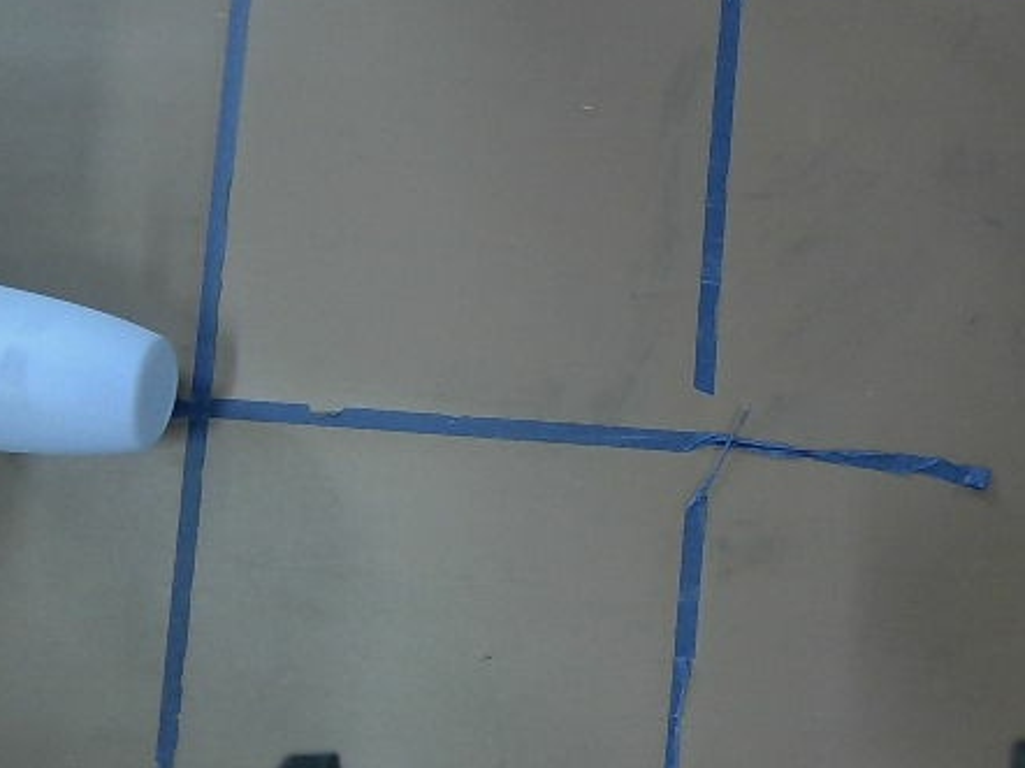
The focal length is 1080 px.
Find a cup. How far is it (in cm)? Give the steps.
Location: (52, 377)
Edges: (18, 451), (35, 296)
Size in pixels = sqrt((35 - 18)**2 + (451 - 296)**2) = 156 px
True size ~ 6.9 cm
Depth = focal length * true size / size in pixels = 1080 * 6.9 / 156 = 47.8 cm
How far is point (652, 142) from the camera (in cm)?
52.0
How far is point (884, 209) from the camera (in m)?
0.51
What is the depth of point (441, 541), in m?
0.52
